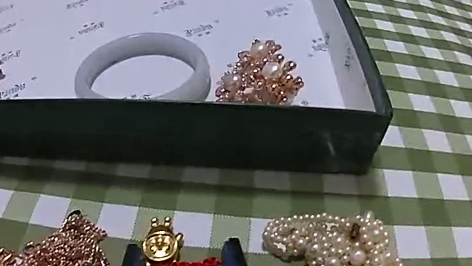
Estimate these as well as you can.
Can the hand, opened 1 inch, get around the gold brooch at (160, 246)? True or false?

True

Please tell me the depth of the gold brooch at (160, 246) as seen from the camera.

Roughly 5.1 inches.

